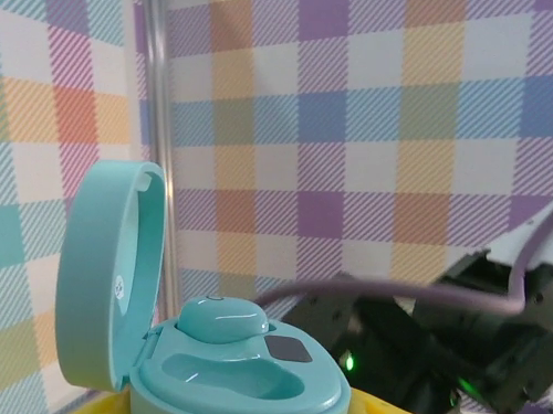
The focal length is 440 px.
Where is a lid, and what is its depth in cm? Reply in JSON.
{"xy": [114, 239], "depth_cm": 6.2}
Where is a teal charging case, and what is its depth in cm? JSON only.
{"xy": [239, 399], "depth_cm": 6.4}
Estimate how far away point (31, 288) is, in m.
0.666
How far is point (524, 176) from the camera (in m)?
0.668
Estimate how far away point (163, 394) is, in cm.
6.5
